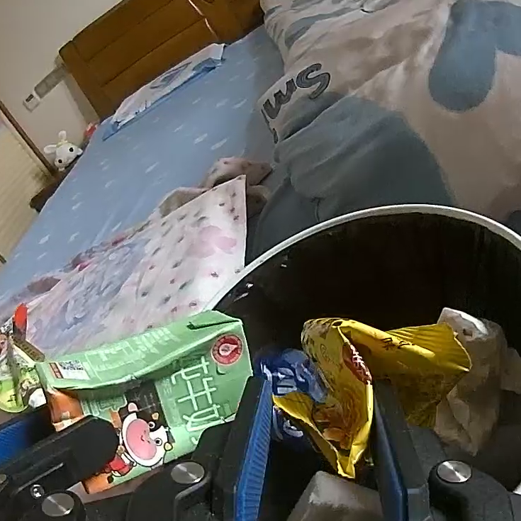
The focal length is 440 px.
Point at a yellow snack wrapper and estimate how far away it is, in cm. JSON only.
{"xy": [421, 361], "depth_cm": 12.5}
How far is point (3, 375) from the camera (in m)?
0.332
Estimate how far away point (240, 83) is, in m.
1.203
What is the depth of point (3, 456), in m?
0.130
